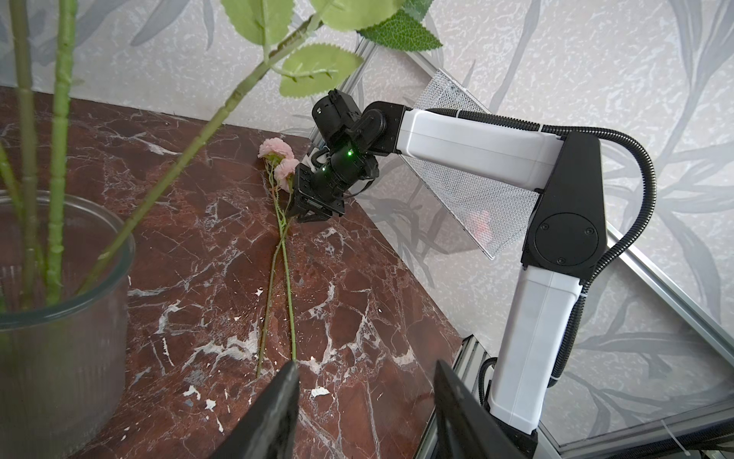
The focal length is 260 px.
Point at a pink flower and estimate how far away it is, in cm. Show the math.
Position in the image: (273, 145)
Edge pixels: (259, 147), (291, 148)
Span in the image = √((291 - 259)² + (148 - 147)²) = 32 px
Physical span ≈ 6.8 cm
Depth = focal length × physical span / span in the image = 260 × 6.8 / 32 = 55.2 cm
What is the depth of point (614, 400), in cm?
54.0
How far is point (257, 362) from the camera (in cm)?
32.7
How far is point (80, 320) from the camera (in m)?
0.117
